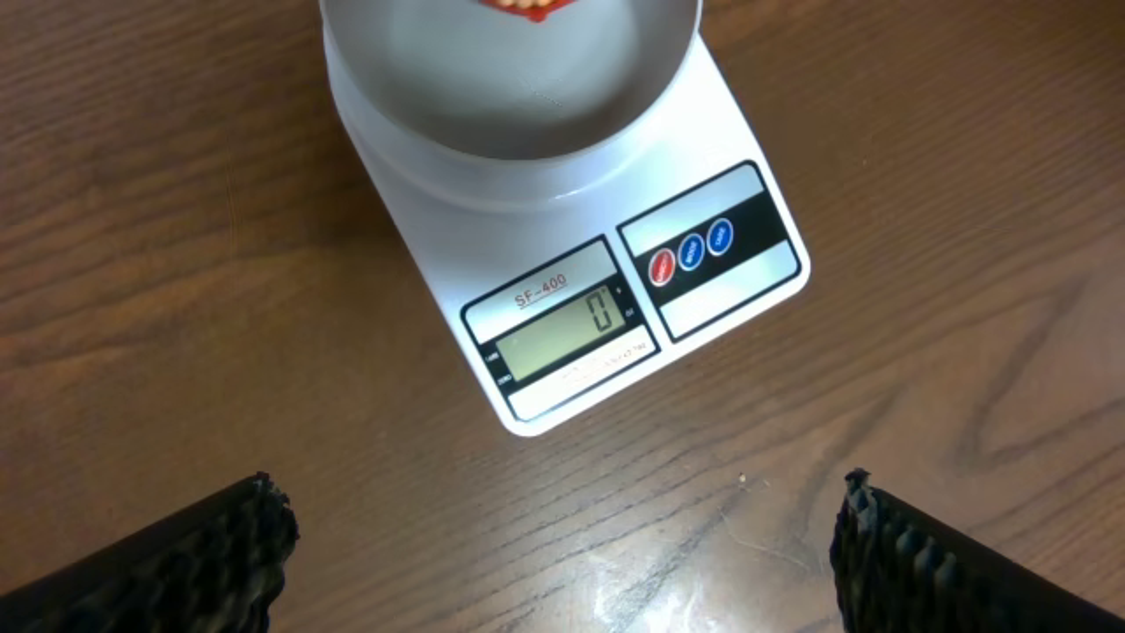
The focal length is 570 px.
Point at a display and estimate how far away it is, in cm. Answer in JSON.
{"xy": [587, 319], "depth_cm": 23.8}
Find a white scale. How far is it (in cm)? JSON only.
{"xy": [600, 257], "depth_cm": 23.7}
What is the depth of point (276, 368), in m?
0.243
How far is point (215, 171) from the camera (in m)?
0.246
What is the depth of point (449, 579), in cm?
24.5
